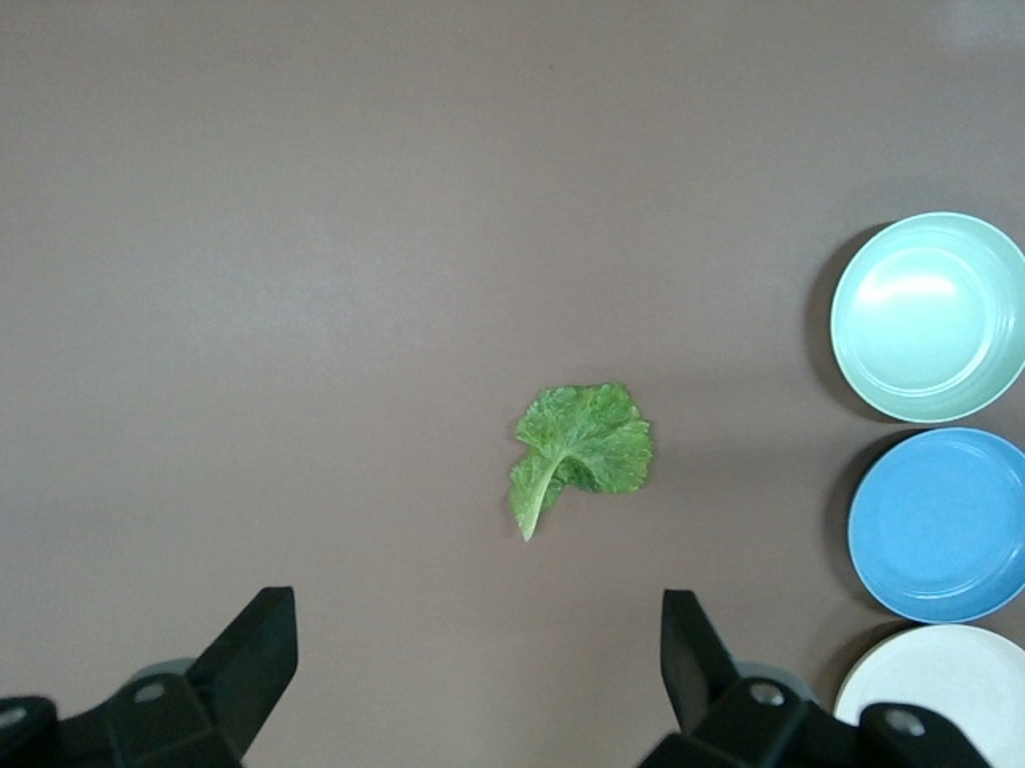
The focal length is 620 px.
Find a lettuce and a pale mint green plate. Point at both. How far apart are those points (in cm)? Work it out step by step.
Lettuce: at (585, 432), depth ≈ 60.4 cm
Pale mint green plate: at (926, 324), depth ≈ 60.5 cm
Offset across the image ≈ 35.2 cm
Depth offset = 60.5 - 60.4 = 0.1 cm
Distance = √(offset across the image² + depth offset²) = √(35.2² + 0.1²) = 35.2 cm
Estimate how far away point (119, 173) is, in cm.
59.3
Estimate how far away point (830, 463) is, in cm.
62.5
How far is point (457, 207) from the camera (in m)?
0.60
